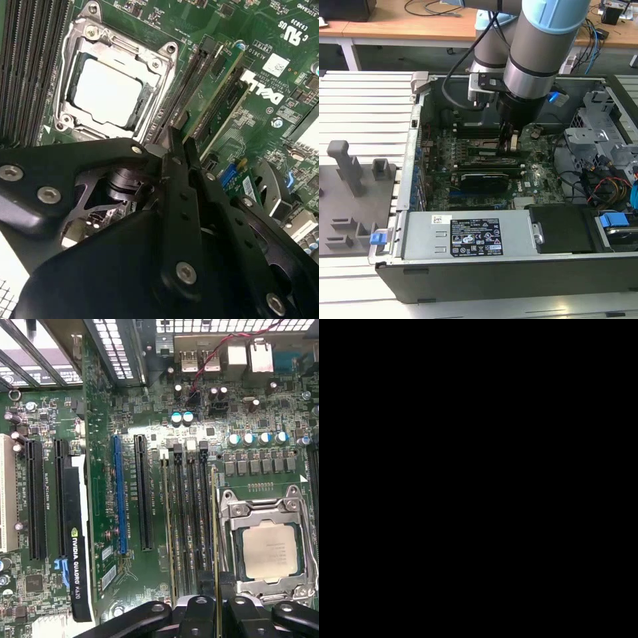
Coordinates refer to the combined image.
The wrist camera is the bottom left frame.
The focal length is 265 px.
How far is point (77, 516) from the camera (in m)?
0.138
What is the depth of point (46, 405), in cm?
21.0
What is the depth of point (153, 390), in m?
0.219
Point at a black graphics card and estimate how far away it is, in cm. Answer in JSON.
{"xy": [74, 538], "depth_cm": 13.7}
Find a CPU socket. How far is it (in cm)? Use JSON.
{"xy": [269, 547], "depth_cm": 20.9}
